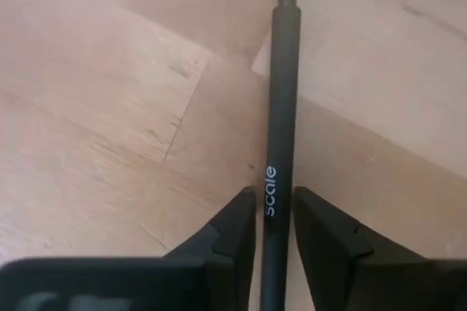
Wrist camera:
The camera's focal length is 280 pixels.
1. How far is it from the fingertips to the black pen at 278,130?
32 millimetres
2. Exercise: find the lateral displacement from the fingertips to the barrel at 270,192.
left by 5 millimetres
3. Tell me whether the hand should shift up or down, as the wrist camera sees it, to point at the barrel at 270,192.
up
